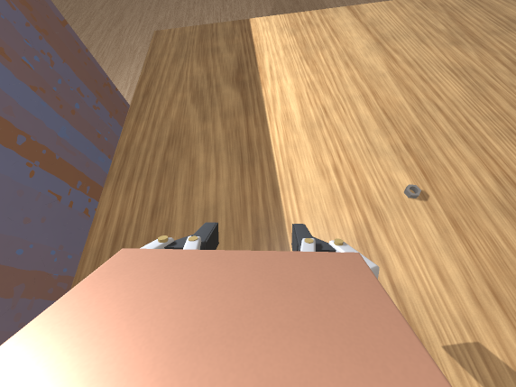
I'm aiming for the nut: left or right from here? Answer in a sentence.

The answer is right.

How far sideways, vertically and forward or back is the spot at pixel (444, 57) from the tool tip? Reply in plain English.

Estimate: 0.294 metres to the right, 0.179 metres up and 0.271 metres forward.

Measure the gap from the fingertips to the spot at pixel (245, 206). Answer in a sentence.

The gap is 0.101 metres.

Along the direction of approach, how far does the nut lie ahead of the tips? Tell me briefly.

Approx. 0.098 metres.

